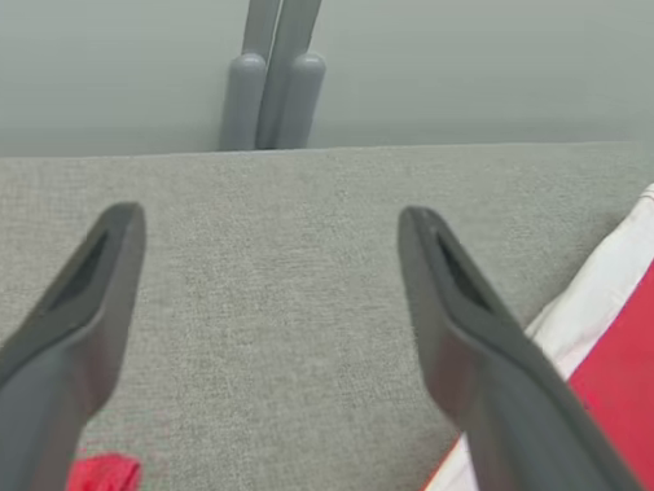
| further back: the surface at 552,42 or the surface at 617,108 | surface at 617,108 |
| further back: the surface at 349,411 or the surface at 23,376 | surface at 349,411 |
| further back: the surface at 48,167 or the surface at 521,122 | surface at 521,122 |
| estimated depth of the surface at 273,489 (millimeters) | 269 |
| Euclidean the surface at 617,108–the surface at 23,376 (millimeters) | 932 |
| the surface at 273,489 → the surface at 48,167 length (millimeters) | 225 |
| the surface at 552,42 to the surface at 349,411 dist (millimeters) | 602 |
